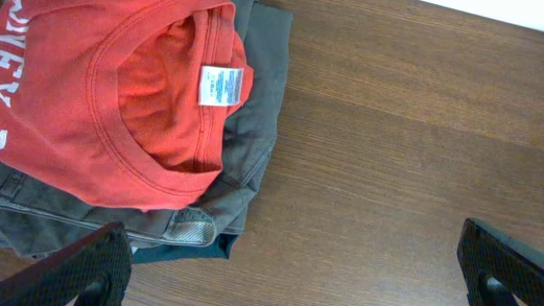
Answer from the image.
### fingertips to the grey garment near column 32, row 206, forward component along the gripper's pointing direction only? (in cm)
15 centimetres.

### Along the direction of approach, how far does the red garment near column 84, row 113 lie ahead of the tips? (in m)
Around 0.18 metres forward.

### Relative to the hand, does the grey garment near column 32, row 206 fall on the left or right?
Left, judging by the image.

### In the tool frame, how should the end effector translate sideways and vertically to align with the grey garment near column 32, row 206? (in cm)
Go 23 centimetres left and 12 centimetres down.

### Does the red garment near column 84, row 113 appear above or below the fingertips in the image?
In the image, the red garment near column 84, row 113 is above the fingertips.

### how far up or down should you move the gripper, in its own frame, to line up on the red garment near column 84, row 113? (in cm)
It's 4 centimetres down in the gripper's frame.

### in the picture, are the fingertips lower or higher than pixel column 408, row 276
In the picture, the fingertips appear higher than pixel column 408, row 276.

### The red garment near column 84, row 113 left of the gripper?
yes

